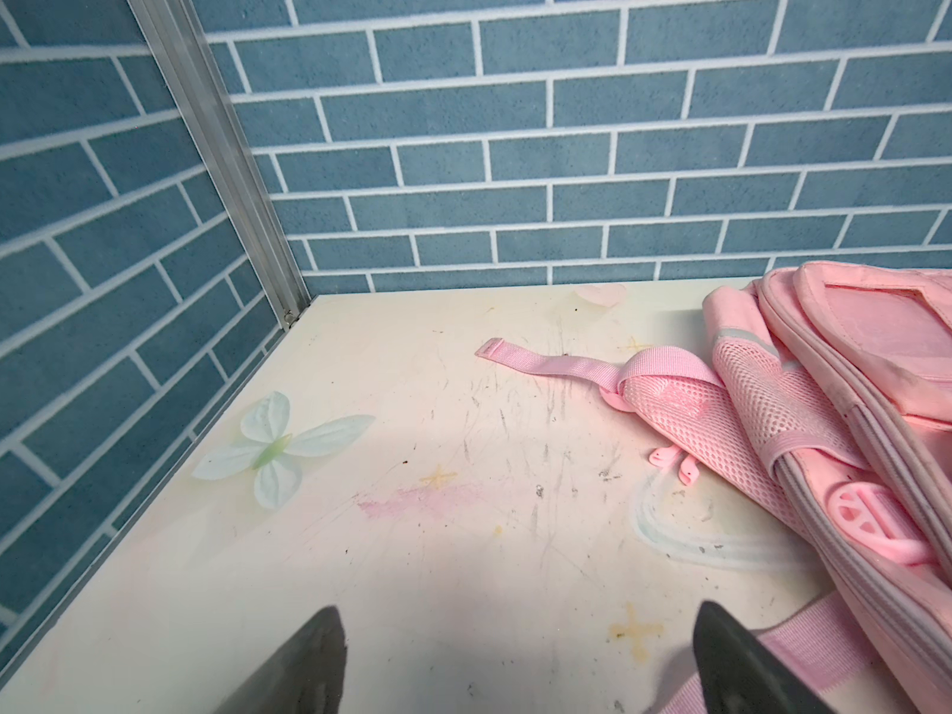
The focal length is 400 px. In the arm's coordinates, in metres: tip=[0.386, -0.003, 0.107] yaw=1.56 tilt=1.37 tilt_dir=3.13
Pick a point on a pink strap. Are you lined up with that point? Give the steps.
Pink strap: pixel (826, 649)
Where the gripper would land if lowered vertically: below the picture
Gap right in the picture ≈ 0.133 m
Gap up in the picture ≈ 0.026 m
Picture right, in the arm's axes = (cos(yaw), sin(yaw)) = (cos(1.56), sin(1.56)) = (0.011, 1.000)
Picture up, in the arm's axes = (-sin(yaw), cos(yaw)) = (-1.000, 0.011)
Move = gap right · picture right + gap up · picture up = 0.133 · (0.011, 1.000) + 0.026 · (-1.000, 0.011) = (-0.025, 0.133) m
Target = tip + move = (0.386, -0.003) + (-0.025, 0.133) = (0.361, 0.130) m
Length of the move = √((-0.025)² + 0.133²) = 0.135 m
Lined up (within 0.02 m)? 0.135 ≥ 0.02, so no
